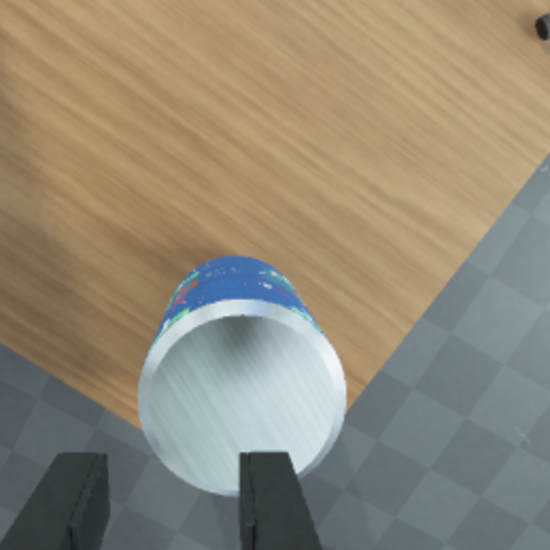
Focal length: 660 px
Where along the depth axis is the point at (241, 83), counting from the camera (cm)?
The camera's distance to the point at (241, 83) comes out to 30.5 cm.
Camera distance of the can at pixel (238, 376) (cm)?
Along the camera's viewing axis, the can at pixel (238, 376) is 19.8 cm out.
What depth does the camera see the point at (381, 548) at (cm)?
The camera sees the point at (381, 548) at a depth of 34.4 cm.
